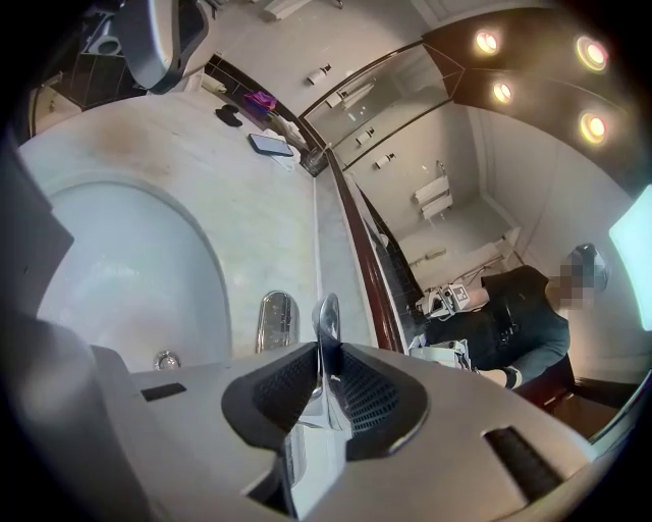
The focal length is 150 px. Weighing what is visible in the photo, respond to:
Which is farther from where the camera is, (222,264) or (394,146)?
(394,146)

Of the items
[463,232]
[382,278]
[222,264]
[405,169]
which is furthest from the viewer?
[463,232]

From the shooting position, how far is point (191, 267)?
145mm

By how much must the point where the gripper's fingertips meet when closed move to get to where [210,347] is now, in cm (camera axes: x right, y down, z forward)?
(-11.5, 3.4, 1.9)

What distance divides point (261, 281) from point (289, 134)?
79.6 cm

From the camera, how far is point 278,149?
1.417ft

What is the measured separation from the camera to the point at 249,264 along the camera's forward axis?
21.4 centimetres

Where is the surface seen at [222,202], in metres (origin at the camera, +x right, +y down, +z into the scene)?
(-0.176, -0.103, 0.219)

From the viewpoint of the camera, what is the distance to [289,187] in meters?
0.437

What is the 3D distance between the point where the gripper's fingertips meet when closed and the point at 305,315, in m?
0.150

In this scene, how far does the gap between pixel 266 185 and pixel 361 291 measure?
33.2 cm

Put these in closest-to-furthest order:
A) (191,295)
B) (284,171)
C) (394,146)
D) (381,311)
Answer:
(191,295) → (381,311) → (284,171) → (394,146)

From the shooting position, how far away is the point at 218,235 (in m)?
0.192

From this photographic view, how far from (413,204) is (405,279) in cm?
81.4

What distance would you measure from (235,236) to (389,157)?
134.4 cm

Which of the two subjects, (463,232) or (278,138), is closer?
(278,138)

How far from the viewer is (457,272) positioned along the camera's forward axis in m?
1.461

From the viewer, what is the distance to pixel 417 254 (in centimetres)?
159.1

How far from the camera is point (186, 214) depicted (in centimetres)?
16.1

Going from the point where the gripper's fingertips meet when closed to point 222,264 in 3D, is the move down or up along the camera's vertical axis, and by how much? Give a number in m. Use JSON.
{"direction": "up", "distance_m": 0.052}

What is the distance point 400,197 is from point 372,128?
67.4cm

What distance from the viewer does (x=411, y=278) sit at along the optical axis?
157.7 cm

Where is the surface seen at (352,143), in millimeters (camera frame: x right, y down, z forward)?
(201, -952, 1026)

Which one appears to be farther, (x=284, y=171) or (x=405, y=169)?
(x=405, y=169)

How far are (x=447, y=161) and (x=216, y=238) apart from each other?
175.8 centimetres

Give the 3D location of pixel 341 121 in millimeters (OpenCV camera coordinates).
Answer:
(108, -1079, 921)

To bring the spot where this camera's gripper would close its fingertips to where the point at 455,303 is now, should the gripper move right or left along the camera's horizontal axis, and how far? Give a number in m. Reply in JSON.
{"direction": "right", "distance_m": 0.424}
